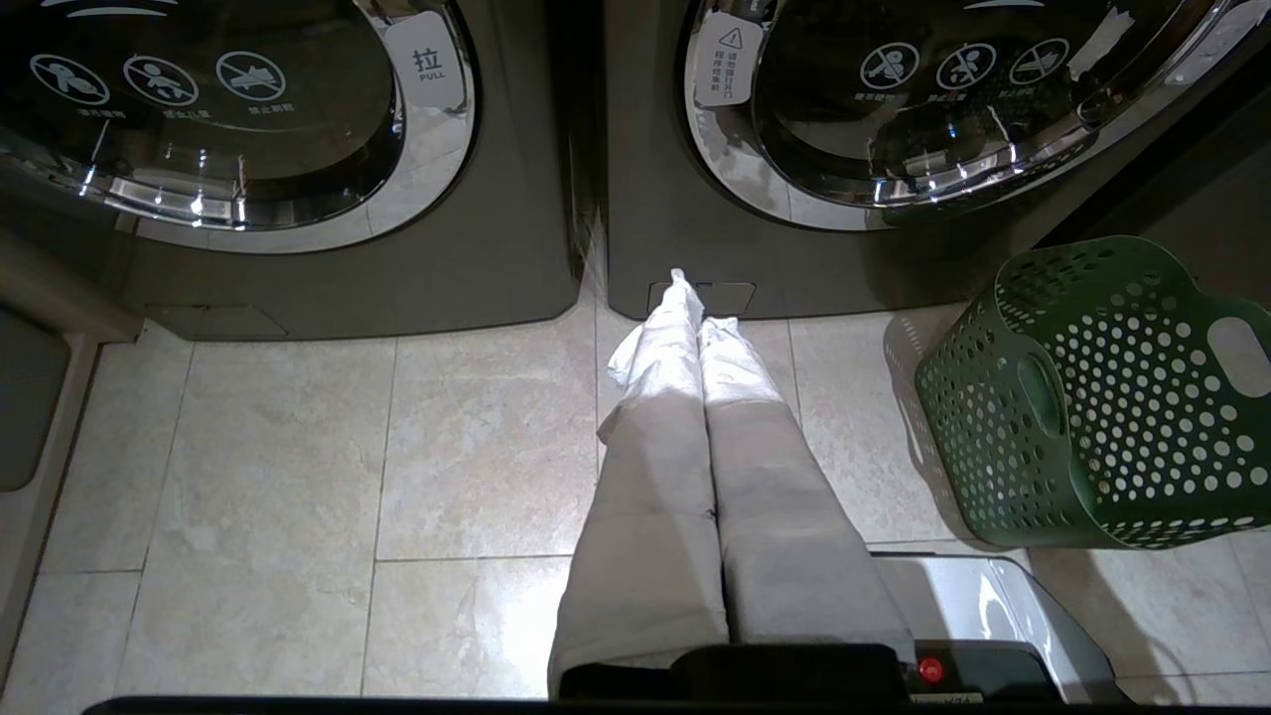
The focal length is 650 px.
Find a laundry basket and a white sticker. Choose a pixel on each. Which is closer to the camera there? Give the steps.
Laundry basket: pixel (1100, 423), depth ≈ 99.6 cm
White sticker: pixel (730, 38), depth ≈ 56.9 cm
Comparison: 56.9 < 99.6
Answer: white sticker
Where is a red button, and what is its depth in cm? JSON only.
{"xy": [928, 666], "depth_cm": 71.3}
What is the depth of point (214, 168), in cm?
69.9
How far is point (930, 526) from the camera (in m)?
1.025
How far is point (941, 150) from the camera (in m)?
0.755
